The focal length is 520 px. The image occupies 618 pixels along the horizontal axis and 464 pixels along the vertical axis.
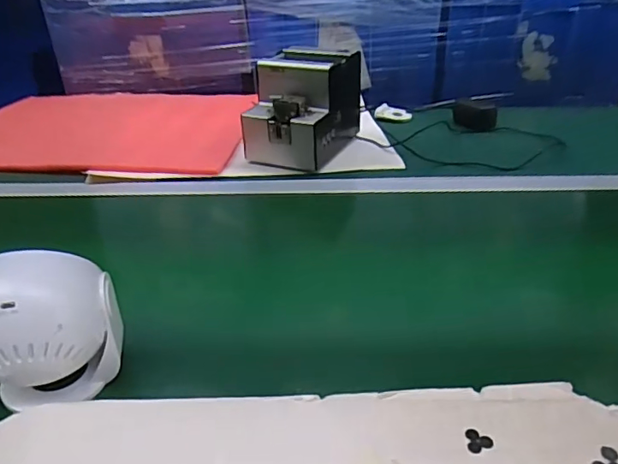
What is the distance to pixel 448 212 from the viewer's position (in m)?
1.18

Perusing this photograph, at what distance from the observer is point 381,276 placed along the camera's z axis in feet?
4.05

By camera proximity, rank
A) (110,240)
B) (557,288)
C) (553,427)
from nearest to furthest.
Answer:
(553,427), (557,288), (110,240)

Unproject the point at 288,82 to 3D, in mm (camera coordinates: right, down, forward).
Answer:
(-32, -230, 797)

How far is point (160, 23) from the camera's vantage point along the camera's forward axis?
1.06 metres

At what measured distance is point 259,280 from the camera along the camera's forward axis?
1254 mm

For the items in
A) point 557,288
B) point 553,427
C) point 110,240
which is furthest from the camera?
point 110,240

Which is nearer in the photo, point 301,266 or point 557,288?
point 557,288

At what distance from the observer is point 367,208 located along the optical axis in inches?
48.94

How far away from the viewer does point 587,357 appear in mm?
982

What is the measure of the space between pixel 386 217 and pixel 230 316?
441 mm

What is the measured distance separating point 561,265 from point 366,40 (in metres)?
0.61

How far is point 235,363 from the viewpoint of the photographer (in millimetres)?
1226

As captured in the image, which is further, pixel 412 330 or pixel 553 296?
pixel 412 330

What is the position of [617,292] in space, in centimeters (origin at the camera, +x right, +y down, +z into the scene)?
(56.9, 11.1, 95.2)

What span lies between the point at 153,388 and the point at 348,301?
1.612ft

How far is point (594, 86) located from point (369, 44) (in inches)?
20.22

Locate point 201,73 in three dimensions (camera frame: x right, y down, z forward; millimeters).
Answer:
(-233, -344, 1121)

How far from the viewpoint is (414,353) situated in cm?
119.1

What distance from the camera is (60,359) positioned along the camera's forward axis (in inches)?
14.45

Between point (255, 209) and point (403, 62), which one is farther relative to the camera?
point (255, 209)

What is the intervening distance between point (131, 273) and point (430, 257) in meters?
0.69

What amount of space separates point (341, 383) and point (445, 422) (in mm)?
866
